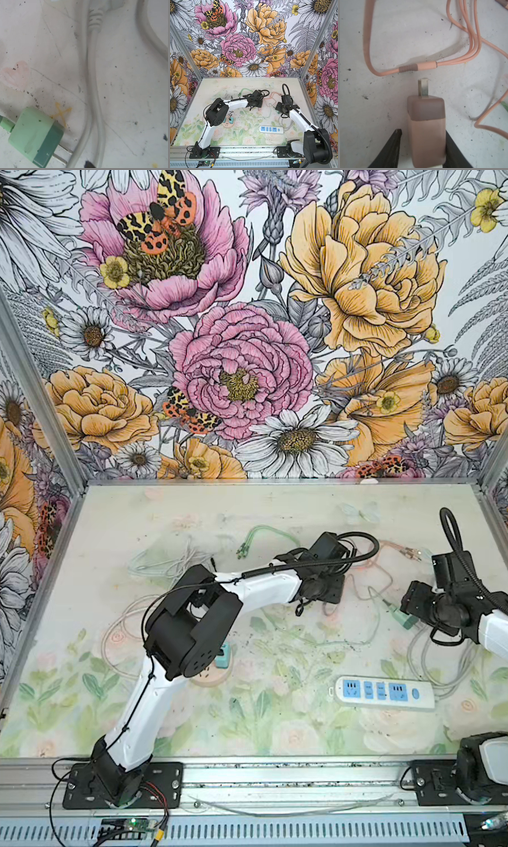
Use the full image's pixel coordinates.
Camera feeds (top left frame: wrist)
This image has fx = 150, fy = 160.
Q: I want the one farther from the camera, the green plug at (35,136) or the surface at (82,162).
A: The surface at (82,162).
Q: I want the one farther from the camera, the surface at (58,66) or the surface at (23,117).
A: The surface at (58,66).
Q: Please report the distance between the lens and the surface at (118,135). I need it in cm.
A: 16.3 centimetres.
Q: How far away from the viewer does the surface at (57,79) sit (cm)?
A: 16.1 centimetres.
